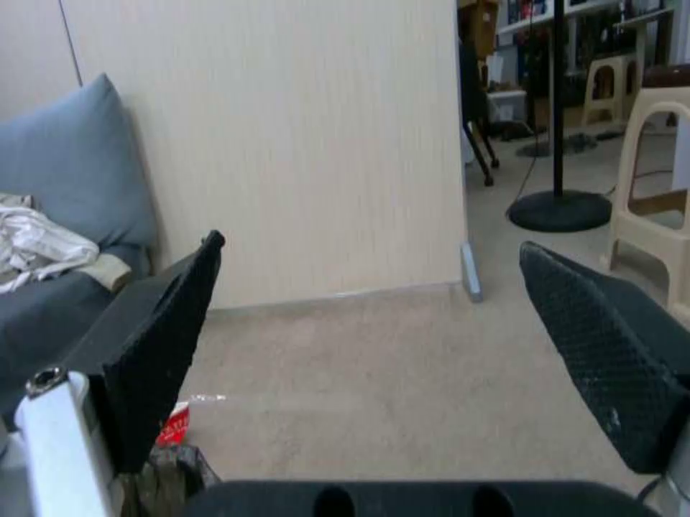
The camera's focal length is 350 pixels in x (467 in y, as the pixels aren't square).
How far from the spot at pixel [35, 271] is the spot at pixel [314, 185]? Measure in meters.
=> About 0.857 meters
Which is nearer to the camera, would you say: the spot at pixel [35, 271] or the spot at pixel [180, 429]?
=> The spot at pixel [180, 429]
What distance separates the spot at pixel [118, 217] from the spot at pixel [666, 281]? Measure in meters.
=> About 1.720 meters
What's the distance to the spot at pixel [125, 203] from the camera position? Measure in meters.
=> About 1.192 meters
Please tell me whether the spot at pixel [118, 217] or the spot at pixel [666, 281] is farther from the camera.
=> The spot at pixel [118, 217]
From the spot at pixel [180, 429], how far is the spot at pixel [151, 158]? Measure in meters.
=> About 0.785 meters
Range to the spot at pixel [314, 185]? Measure in meters.
=> About 1.206 meters
